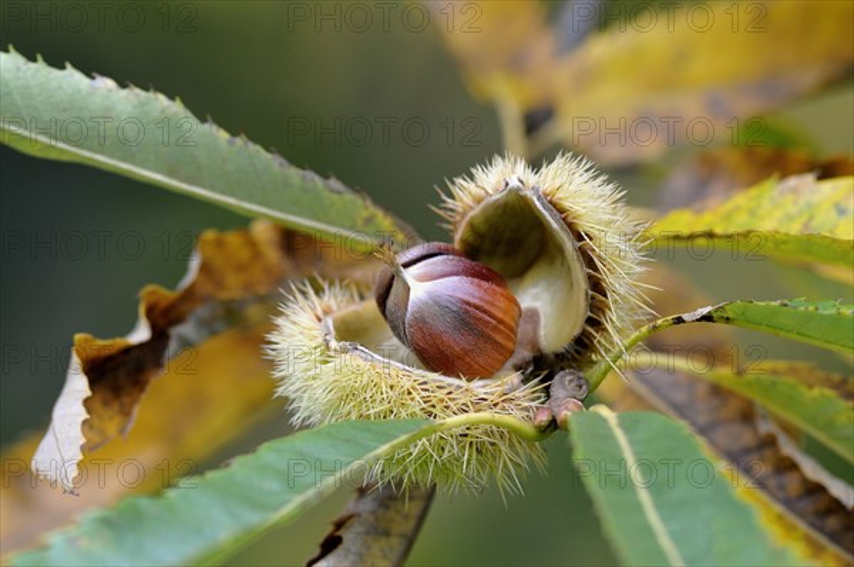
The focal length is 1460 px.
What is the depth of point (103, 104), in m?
0.273
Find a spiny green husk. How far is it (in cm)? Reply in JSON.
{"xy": [397, 395], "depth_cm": 24.6}
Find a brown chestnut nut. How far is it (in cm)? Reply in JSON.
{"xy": [449, 309], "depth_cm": 25.4}
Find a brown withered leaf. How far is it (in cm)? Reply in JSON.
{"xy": [178, 324], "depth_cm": 30.1}
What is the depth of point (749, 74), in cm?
37.3
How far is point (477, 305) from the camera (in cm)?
25.6
